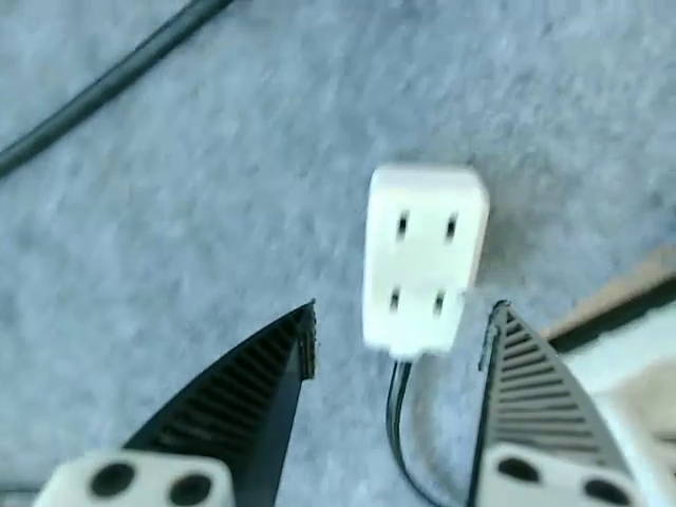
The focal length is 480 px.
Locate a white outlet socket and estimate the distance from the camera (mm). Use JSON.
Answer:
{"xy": [425, 248], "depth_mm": 151}

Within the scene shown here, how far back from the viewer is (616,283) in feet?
0.524

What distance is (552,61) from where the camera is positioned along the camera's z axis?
0.435 feet

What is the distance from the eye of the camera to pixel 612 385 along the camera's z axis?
17.0 centimetres

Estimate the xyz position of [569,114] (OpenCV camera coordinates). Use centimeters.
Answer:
(6.8, -4.1, 13.8)

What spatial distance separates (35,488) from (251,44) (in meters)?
0.210

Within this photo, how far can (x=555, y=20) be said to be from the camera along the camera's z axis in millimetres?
129

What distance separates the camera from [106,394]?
185 mm

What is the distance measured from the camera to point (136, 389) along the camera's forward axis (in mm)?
183

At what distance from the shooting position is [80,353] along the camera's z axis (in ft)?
0.582

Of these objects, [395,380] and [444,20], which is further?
[395,380]

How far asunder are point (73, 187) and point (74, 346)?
0.062m

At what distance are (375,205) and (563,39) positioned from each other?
0.222 ft

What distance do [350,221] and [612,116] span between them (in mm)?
82

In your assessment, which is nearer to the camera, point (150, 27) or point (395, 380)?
point (150, 27)

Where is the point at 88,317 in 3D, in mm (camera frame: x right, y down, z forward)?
(-88, 21, 171)

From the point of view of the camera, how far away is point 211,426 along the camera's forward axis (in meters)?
0.091
